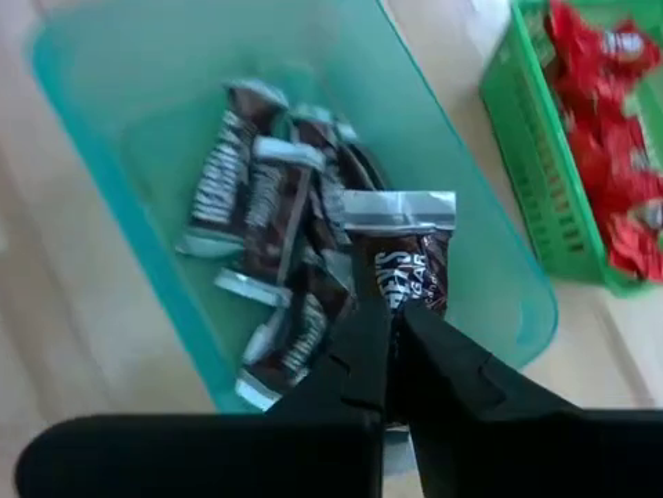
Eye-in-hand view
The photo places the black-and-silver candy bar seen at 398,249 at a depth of 115 millimeters.
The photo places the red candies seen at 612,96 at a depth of 216 millimeters.
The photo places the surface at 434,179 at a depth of 194 millimeters.
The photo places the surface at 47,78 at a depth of 153 millimeters.
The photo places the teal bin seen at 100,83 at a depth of 216 millimeters.
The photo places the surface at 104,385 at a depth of 192 millimeters.
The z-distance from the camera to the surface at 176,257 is 207 millimeters.
